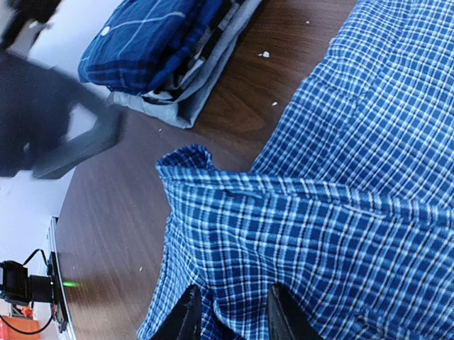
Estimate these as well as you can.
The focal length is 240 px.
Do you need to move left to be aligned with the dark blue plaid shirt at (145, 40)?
yes
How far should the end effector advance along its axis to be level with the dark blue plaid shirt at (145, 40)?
4.9 in
